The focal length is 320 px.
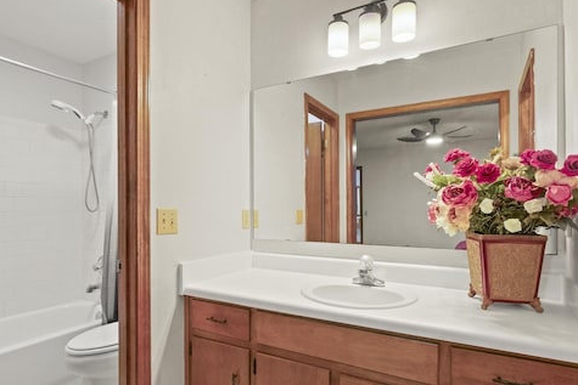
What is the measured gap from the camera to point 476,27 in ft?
5.01

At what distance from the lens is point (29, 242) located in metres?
2.56

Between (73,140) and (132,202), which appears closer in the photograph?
(132,202)

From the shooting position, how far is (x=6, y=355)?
1.84 meters

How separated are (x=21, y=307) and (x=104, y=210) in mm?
934

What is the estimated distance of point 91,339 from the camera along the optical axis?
185cm

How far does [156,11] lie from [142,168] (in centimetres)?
73

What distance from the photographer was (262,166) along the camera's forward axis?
6.77ft

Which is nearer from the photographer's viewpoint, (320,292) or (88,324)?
(320,292)

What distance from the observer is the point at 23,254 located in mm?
2520

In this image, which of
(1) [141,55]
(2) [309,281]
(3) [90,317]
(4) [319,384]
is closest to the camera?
(4) [319,384]

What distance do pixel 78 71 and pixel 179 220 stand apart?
2.27 metres

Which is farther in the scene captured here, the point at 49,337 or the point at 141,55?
the point at 49,337

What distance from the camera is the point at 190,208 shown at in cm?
163

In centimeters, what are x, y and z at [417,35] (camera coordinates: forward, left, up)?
(166, -65, 78)

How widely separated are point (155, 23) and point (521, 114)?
5.49 ft

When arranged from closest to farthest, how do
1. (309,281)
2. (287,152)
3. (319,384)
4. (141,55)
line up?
(319,384), (141,55), (309,281), (287,152)

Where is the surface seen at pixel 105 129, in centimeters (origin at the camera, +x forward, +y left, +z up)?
(282, 159, 54)

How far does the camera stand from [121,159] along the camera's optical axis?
1405mm

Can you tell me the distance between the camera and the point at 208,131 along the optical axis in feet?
5.77

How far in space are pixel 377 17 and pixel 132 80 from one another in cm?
125

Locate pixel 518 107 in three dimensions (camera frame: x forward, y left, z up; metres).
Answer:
(1.43, -1.01, 0.37)

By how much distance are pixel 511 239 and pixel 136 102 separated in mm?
1543
